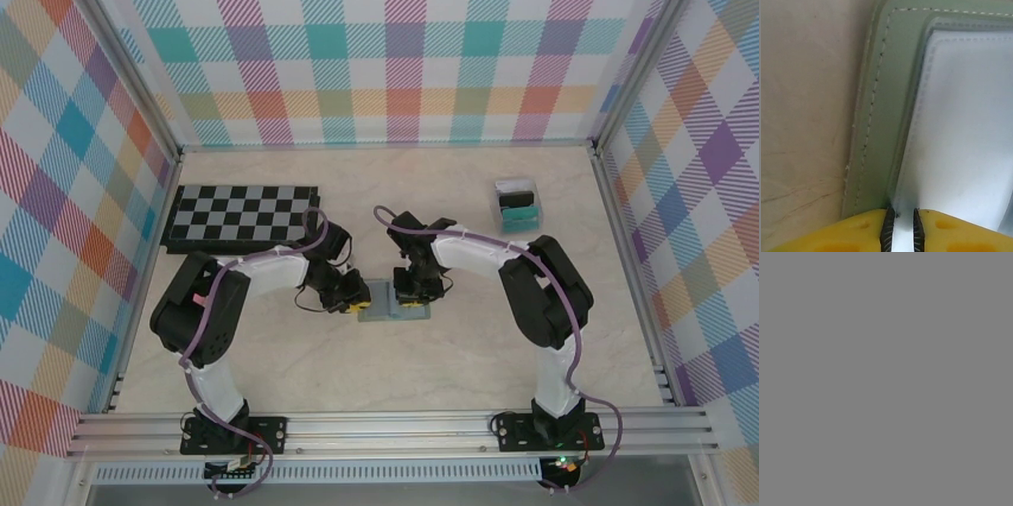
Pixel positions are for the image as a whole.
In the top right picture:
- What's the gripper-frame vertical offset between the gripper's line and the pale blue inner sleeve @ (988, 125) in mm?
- Up: 27 millimeters
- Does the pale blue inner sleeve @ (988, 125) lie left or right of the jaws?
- Right
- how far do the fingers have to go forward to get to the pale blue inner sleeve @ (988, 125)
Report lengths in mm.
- 15 millimeters
